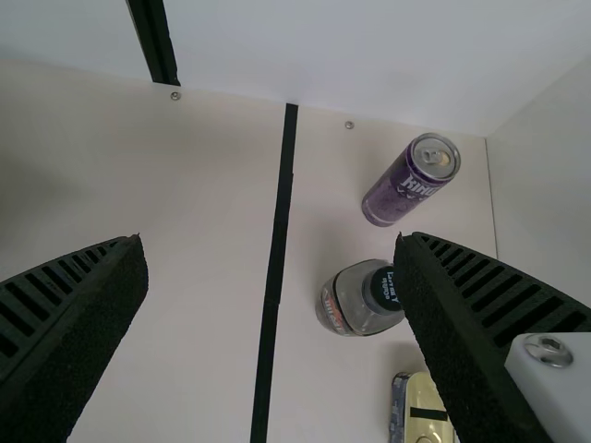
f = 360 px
- I need to know if the spot at pixel 144,149 is closer than 30 cm to the camera. (Y/N)
- N
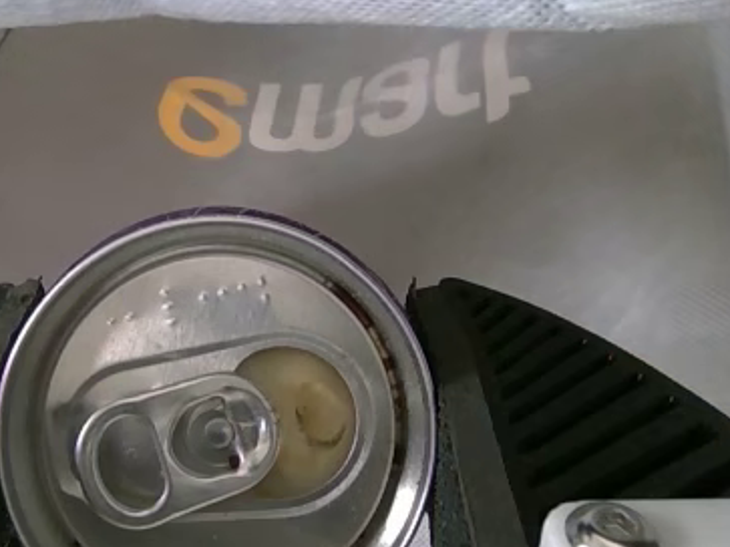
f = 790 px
- I need to know if the spot at pixel 483,427 is closer than 11 cm to the camera. (Y/N)
- Y
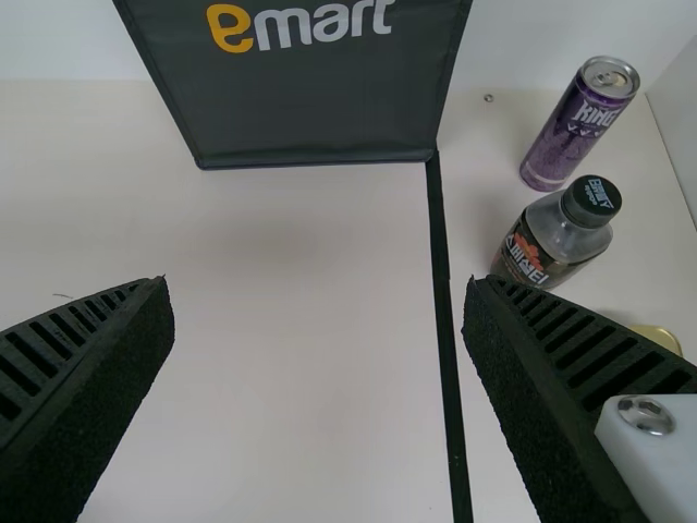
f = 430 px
- I need to know if the spot at pixel 256,356 is closer than 20 cm to the camera. (Y/N)
- N
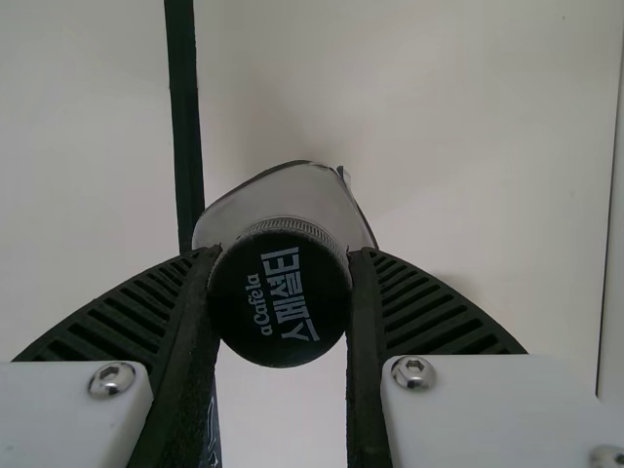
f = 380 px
- I need to know if the spot at pixel 52,325 is closer than 10 cm to the camera. (Y/N)
- N
